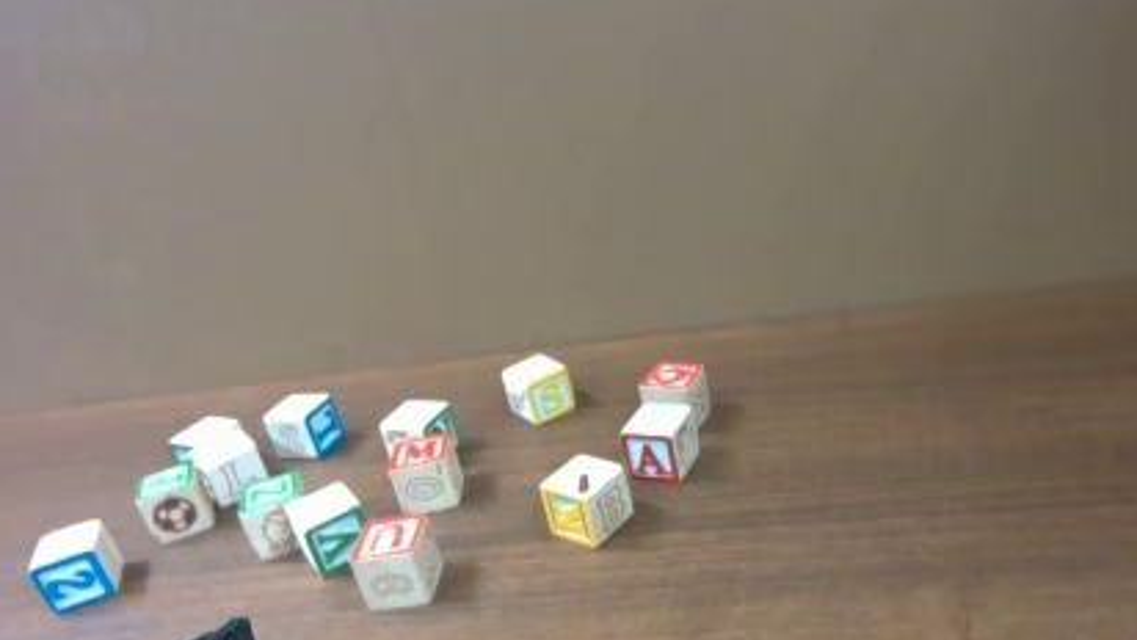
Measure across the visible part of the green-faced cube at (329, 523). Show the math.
Physical size ≈ 3.9 cm
Edges: (317, 492), (346, 567)
Size in pixels = √((346 − 317)² + (567 − 492)²) = 80 px
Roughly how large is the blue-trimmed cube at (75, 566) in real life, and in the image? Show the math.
Physical size ≈ 3.9 cm
Edges: (58, 531), (92, 600)
Size in pixels = √((92 − 58)² + (600 − 531)²) = 77 px
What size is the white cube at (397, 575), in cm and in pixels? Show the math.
Physical size ≈ 4.1 cm
Edges: (397, 517), (397, 608)
Size in pixels = 608 − 517 = 91 px
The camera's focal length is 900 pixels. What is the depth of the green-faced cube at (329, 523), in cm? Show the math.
Distance = focal length × physical size / size in pixels = 900 × 3.9 / 80 = 43.9 cm
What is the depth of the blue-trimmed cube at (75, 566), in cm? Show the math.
Distance = focal length × physical size / size in pixels = 900 × 3.9 / 77 = 45.6 cm
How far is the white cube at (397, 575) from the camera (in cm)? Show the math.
Distance = focal length × physical size / size in pixels = 900 × 4.1 / 91 = 40.5 cm
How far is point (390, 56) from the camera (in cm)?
56.6
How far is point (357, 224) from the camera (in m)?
0.62
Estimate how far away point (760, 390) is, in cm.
53.9
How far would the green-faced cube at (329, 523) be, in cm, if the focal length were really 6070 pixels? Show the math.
Distance = focal length × physical size / size in pixels = 6070 × 3.9 / 80 = 295.9 cm
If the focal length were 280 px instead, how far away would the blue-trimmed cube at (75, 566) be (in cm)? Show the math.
Distance = focal length × physical size / size in pixels = 280 × 3.9 / 77 = 14.2 cm
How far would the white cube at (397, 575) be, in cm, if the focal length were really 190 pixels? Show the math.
Distance = focal length × physical size / size in pixels = 190 × 4.1 / 91 = 8.6 cm
